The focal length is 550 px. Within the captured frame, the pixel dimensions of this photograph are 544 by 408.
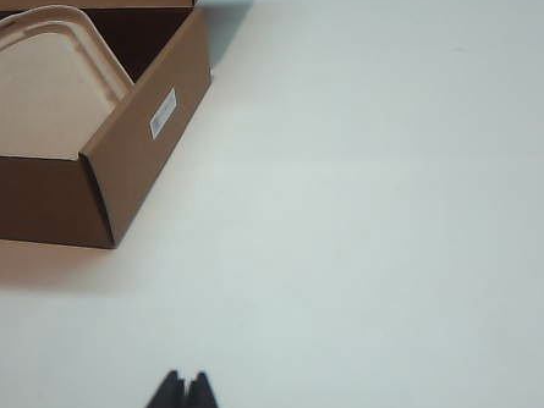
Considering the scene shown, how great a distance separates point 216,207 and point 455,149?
0.147 metres

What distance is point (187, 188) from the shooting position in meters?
0.334

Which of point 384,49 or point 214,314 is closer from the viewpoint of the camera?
point 214,314

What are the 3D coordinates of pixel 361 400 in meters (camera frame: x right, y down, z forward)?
(0.035, 0.077, 0.224)

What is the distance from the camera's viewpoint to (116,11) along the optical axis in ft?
1.332

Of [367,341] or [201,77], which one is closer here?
[367,341]

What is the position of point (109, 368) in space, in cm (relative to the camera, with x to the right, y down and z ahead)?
(-7.1, 7.2, 24.3)

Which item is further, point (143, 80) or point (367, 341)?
point (143, 80)

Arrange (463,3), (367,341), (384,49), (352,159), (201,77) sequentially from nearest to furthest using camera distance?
(367,341)
(352,159)
(201,77)
(384,49)
(463,3)

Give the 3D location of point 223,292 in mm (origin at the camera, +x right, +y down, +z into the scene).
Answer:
(-24, 43, 270)

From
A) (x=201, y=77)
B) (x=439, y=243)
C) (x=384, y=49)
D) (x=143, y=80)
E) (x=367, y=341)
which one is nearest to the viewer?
(x=367, y=341)

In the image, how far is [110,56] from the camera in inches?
14.30

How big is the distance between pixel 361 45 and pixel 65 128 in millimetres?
247

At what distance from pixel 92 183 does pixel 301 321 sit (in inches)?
4.73

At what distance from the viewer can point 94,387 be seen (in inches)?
9.34

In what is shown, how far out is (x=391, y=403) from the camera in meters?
0.222

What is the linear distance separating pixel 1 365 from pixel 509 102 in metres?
0.335

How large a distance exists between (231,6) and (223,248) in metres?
0.340

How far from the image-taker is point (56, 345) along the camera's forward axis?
10.05 inches

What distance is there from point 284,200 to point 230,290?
6.9 cm

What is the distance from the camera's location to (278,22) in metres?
0.509

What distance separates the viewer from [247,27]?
20.03 inches

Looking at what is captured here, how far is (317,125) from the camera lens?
374 millimetres
